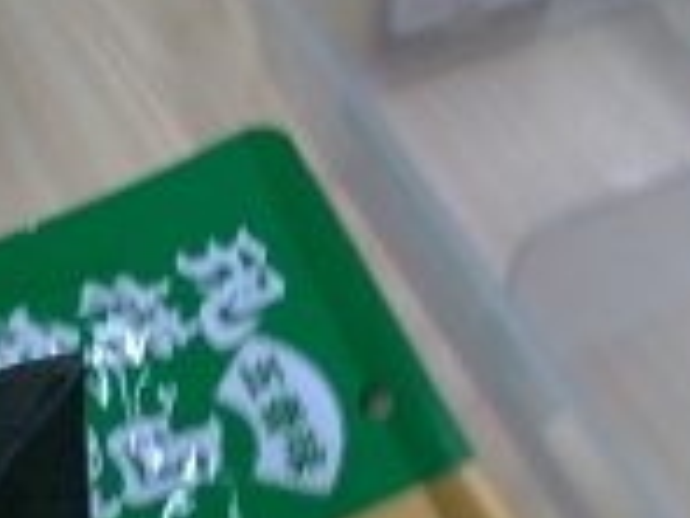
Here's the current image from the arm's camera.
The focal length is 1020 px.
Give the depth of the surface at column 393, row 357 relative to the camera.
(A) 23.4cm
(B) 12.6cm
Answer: (A)
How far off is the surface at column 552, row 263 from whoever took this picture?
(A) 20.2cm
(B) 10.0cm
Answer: (A)
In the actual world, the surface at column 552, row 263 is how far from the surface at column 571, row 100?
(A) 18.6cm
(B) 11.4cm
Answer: (B)
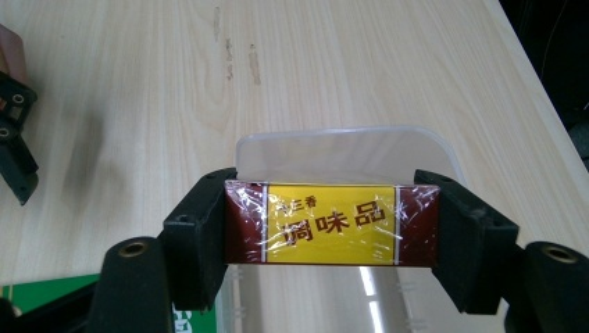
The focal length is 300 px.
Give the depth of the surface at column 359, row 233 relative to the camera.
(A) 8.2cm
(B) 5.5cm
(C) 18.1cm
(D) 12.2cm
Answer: (A)
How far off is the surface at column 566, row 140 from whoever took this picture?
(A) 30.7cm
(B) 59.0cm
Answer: (A)
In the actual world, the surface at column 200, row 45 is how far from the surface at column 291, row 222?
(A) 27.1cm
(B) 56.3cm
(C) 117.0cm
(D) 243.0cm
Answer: (A)
